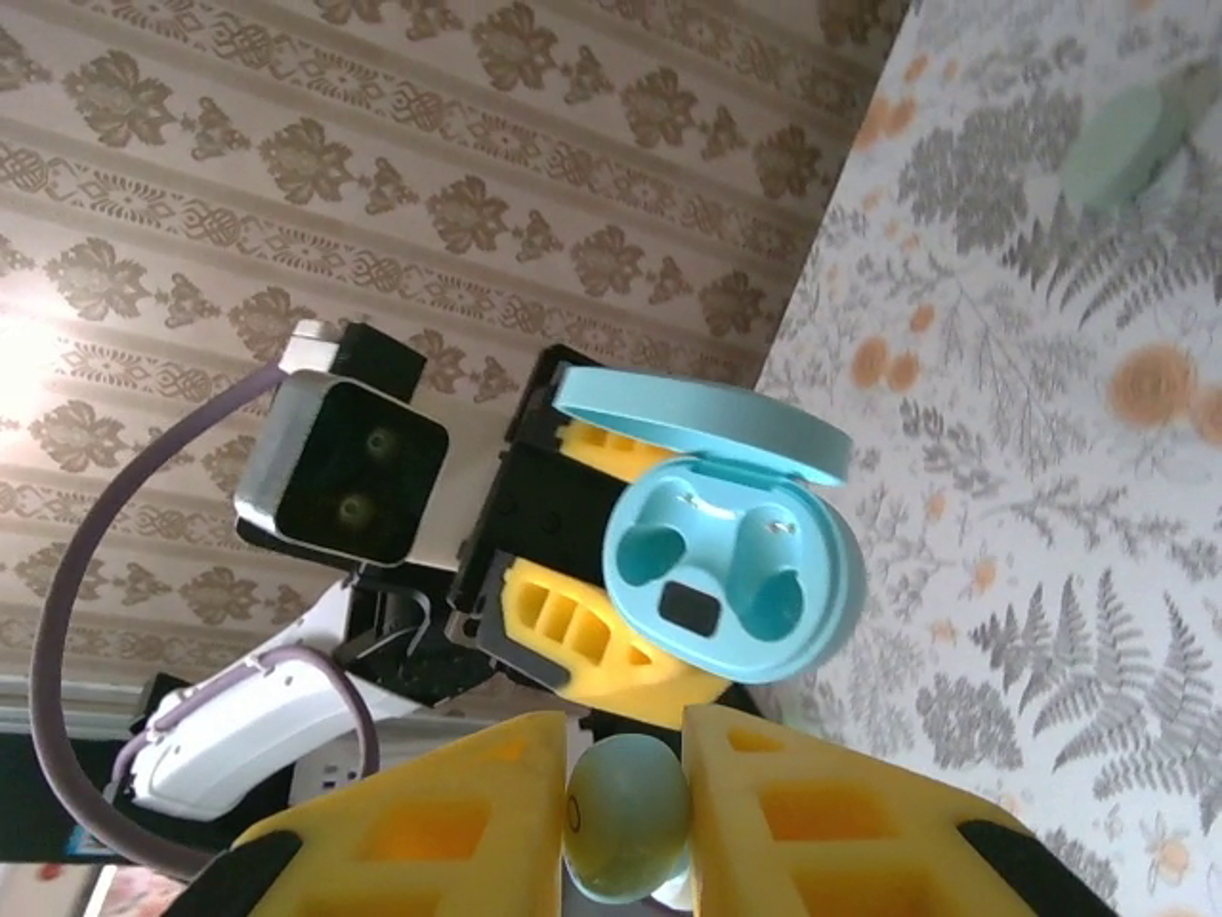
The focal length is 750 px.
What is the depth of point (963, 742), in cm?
41.5
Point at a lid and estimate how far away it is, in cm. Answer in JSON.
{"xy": [680, 415], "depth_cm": 11.8}
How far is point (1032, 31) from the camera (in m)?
0.48
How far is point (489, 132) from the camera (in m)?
0.64
